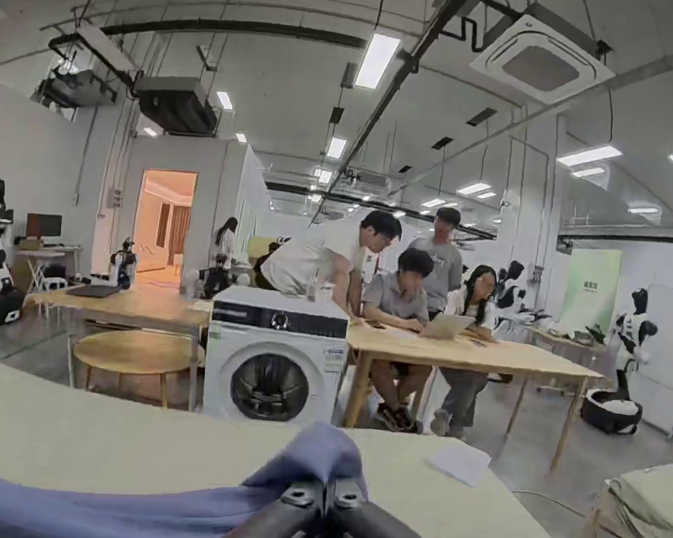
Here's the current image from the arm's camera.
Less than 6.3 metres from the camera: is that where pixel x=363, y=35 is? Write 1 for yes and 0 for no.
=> 1
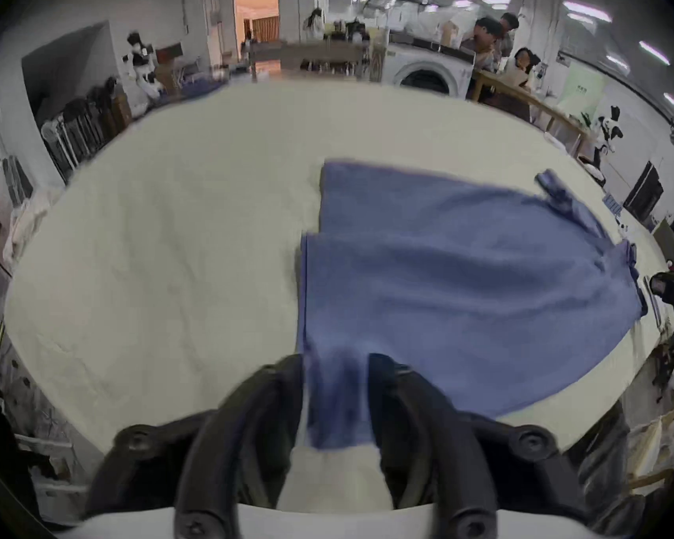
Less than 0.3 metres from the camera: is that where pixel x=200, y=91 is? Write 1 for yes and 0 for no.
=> 0
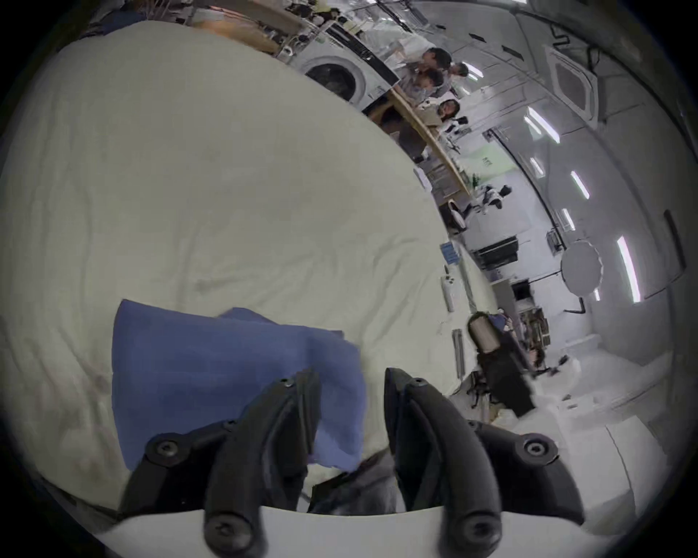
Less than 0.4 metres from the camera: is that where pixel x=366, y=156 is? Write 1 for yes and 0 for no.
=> 0
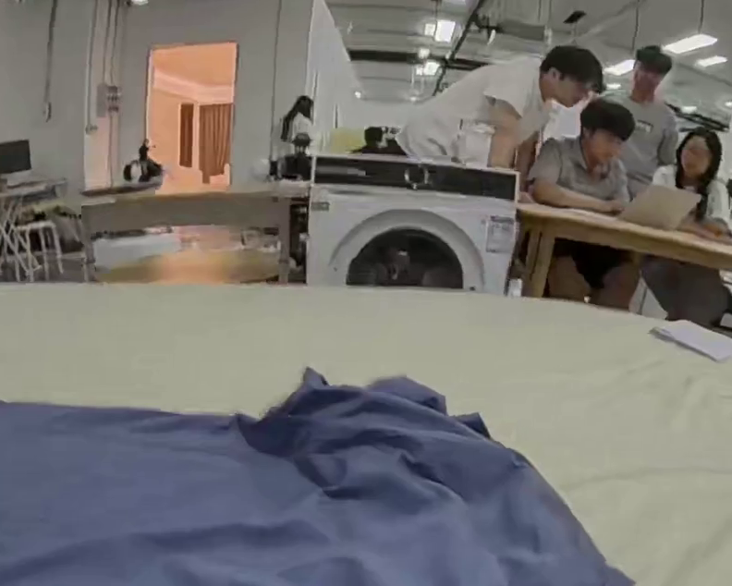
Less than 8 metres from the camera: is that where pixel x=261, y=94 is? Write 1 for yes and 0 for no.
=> 1
